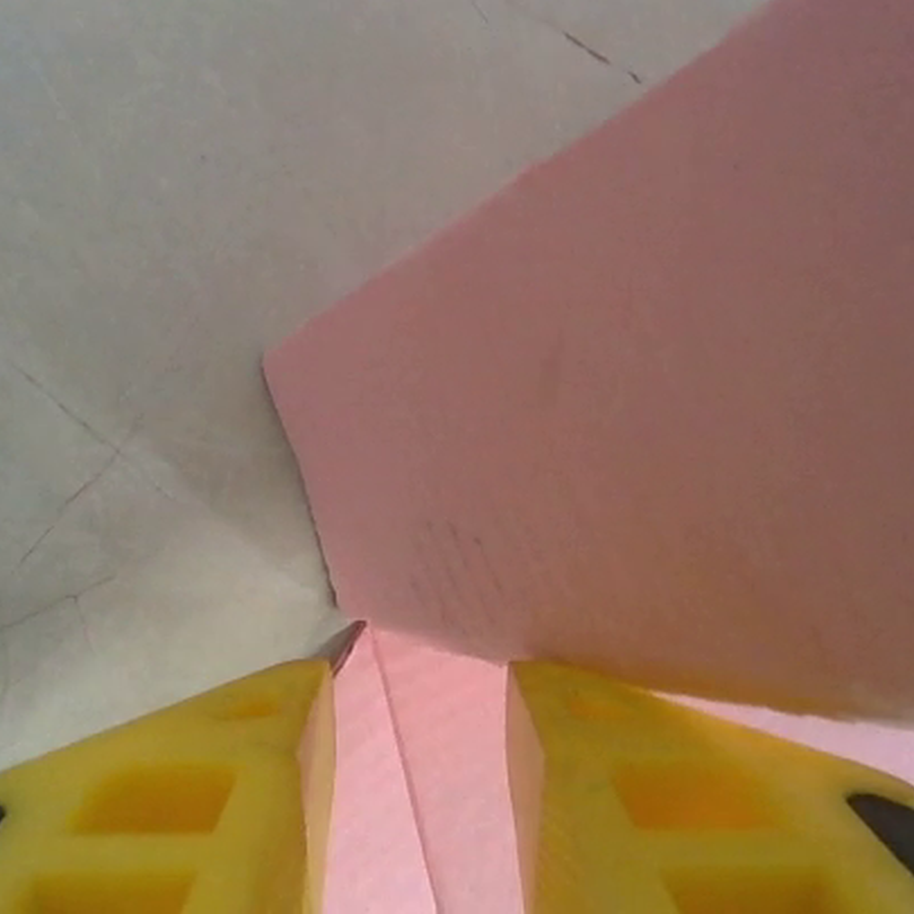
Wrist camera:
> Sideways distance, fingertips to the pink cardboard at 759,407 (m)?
0.022 to the right
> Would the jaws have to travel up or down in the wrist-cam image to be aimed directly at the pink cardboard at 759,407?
up
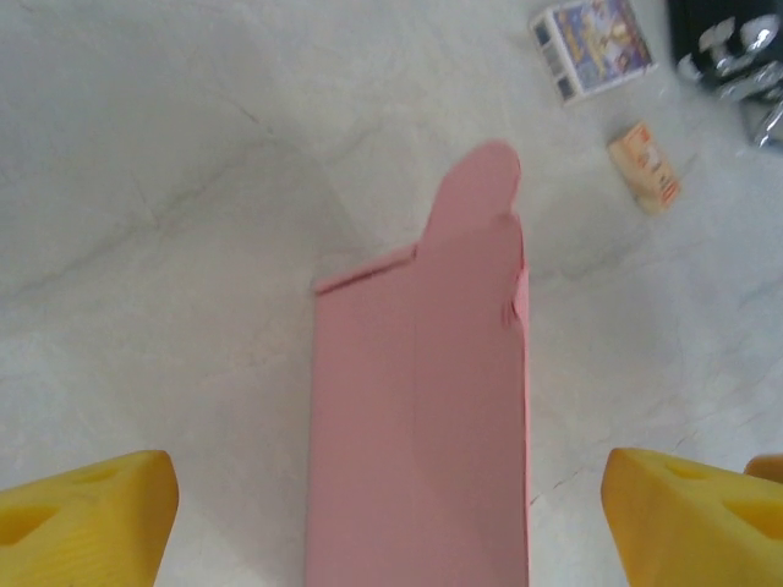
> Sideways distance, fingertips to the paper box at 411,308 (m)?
0.007 to the right
